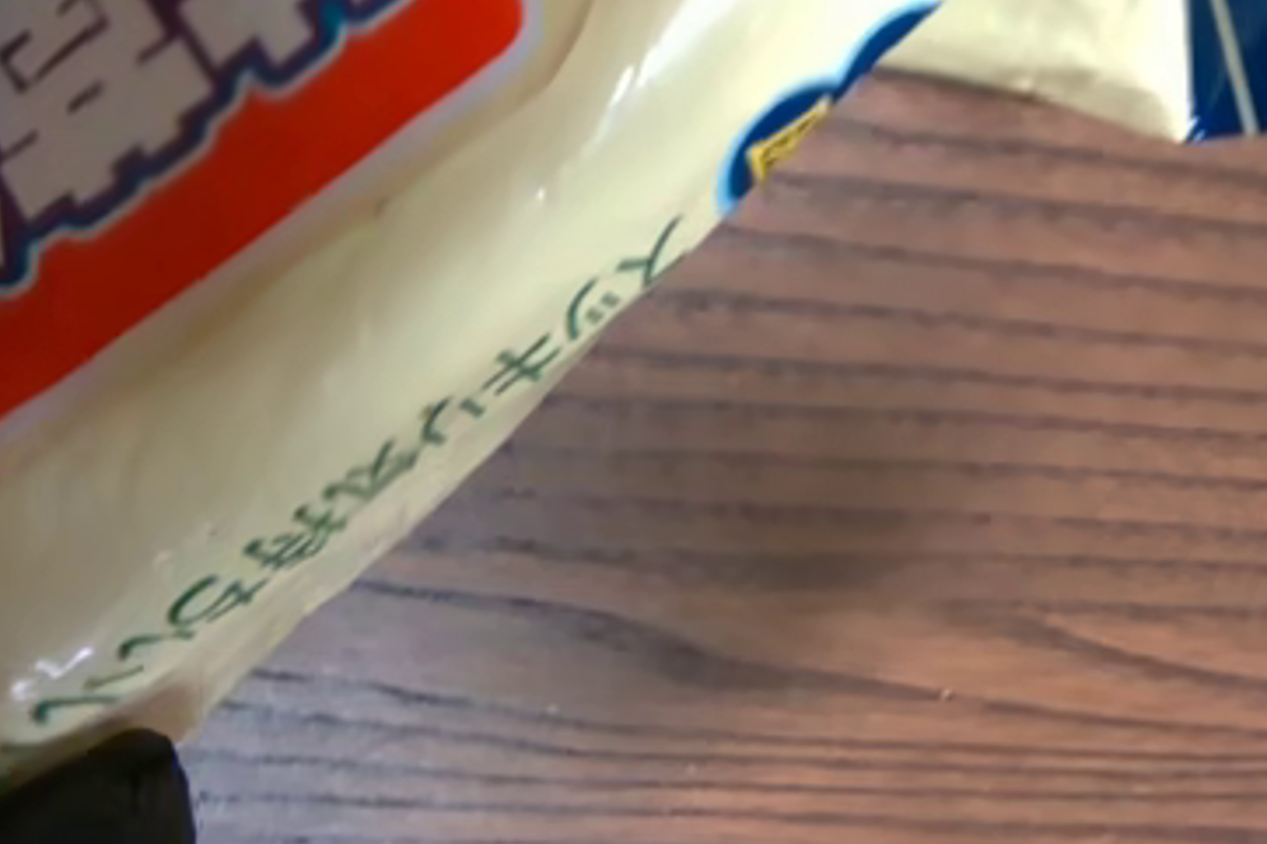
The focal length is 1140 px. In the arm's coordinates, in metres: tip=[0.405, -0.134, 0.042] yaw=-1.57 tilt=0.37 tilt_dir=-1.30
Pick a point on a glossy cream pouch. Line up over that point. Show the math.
Glossy cream pouch: at (166, 288)
Spot straight below the gripper: (613, 533)
Gap right in the image ≈ -0.038 m
Gap up in the image ≈ 0.046 m
Image right, in the arm's axes = (cos(yaw), sin(yaw)) = (cos(-1.57), sin(-1.57)) = (0.001, -1.000)
Image up, in the arm's axes = (-sin(yaw), cos(yaw)) = (1.000, 0.001)
Move = gap right * image right + gap up * image up = -0.038 * (0.001, -1.000) + 0.046 * (1.000, 0.001) = (0.046, 0.038) m
Target = tip + move = (0.405, -0.134) + (0.046, 0.038) = (0.451, -0.096) m
Length of the move = sqrt(0.046^2 + 0.038^2) = 0.060 m
Lined up to begin with (within 0.02 m)? 0.060 >= 0.02, so no
